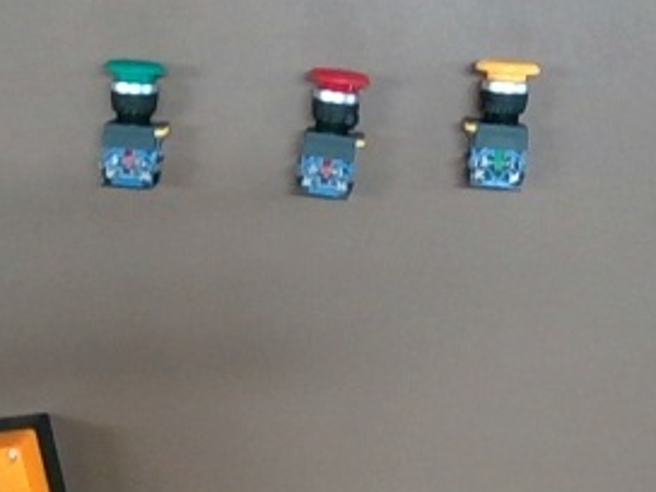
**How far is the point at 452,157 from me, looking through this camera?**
about 60.7 cm

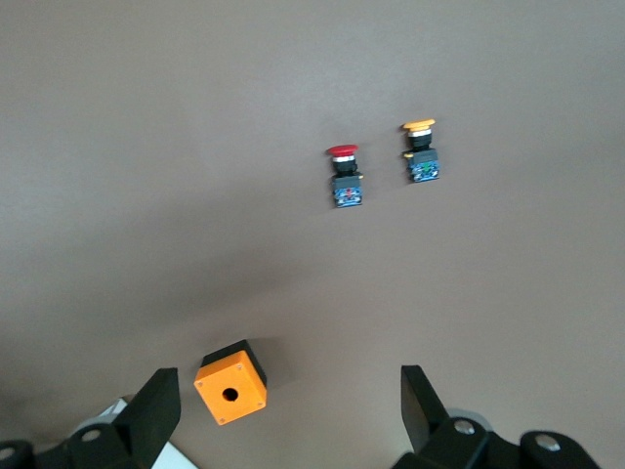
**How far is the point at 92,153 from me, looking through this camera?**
about 48.0 cm

